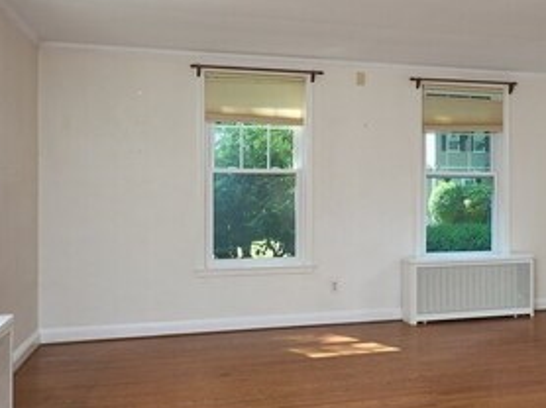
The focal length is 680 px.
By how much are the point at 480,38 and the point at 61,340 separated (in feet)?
13.7

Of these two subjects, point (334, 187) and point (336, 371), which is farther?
point (334, 187)

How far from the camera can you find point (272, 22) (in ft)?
16.5

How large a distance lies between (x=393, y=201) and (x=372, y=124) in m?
0.75

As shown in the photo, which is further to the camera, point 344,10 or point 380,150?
point 380,150

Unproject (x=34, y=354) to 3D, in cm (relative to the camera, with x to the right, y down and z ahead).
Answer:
(-175, 115, 556)

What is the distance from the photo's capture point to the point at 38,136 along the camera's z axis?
601 cm

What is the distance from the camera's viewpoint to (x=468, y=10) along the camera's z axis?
4.53 meters

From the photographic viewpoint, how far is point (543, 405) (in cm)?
365

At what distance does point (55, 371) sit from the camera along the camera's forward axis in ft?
16.4

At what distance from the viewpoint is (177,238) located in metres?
6.16

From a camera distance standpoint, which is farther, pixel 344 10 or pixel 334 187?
pixel 334 187

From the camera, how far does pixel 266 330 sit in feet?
20.2

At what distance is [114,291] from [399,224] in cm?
259

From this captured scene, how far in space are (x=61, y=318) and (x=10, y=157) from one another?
1.58 metres

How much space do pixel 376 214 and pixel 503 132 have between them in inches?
61.7

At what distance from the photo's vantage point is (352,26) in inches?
200

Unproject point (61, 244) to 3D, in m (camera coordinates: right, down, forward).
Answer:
(-1.67, 0.34, 6.03)

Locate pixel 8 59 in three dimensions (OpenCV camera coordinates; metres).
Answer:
(-1.70, -0.95, 5.06)

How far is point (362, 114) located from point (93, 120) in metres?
2.30

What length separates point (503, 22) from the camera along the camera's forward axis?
479cm
